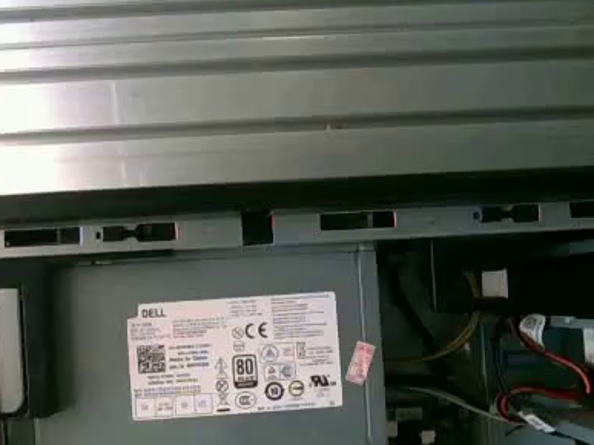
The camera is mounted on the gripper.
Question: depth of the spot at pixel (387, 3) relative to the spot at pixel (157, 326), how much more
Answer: 7.9 inches

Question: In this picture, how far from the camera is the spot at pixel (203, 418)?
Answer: 8.4 inches

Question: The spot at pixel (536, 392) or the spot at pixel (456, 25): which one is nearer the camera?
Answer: the spot at pixel (536, 392)

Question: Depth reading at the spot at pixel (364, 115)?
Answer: 15.9 inches

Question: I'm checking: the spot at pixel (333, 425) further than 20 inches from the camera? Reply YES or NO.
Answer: NO

